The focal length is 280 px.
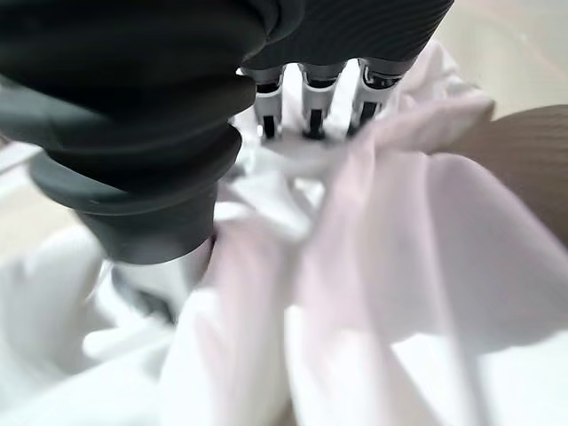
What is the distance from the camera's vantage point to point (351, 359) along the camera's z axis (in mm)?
99

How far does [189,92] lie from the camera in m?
0.054

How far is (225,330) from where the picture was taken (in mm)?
97

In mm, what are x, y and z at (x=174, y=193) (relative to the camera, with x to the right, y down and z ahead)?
(-22, -8, 65)

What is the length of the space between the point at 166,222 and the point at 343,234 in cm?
7.5

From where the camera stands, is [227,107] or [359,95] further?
[359,95]

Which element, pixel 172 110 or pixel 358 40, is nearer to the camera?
pixel 172 110

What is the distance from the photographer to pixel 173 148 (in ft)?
0.200

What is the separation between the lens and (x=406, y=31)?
0.095 m

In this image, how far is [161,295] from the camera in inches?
3.93

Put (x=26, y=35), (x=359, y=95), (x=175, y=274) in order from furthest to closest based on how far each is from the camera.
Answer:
1. (x=359, y=95)
2. (x=175, y=274)
3. (x=26, y=35)

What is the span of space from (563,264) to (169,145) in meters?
0.147

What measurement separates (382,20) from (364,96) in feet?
0.193

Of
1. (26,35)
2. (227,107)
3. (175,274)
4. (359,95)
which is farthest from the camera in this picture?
(359,95)

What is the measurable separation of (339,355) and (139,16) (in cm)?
10.7

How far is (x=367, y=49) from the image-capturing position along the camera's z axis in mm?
104

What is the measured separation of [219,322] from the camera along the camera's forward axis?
97 mm

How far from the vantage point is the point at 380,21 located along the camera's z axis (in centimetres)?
9.1

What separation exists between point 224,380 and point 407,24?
0.132 meters

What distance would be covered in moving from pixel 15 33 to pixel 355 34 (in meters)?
0.094

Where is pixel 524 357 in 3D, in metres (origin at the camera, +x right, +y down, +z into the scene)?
(0.092, 0.047, 0.101)

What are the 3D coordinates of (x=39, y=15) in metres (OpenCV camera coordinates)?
(-0.033, -0.030, 0.039)

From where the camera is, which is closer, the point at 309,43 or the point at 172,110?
the point at 172,110
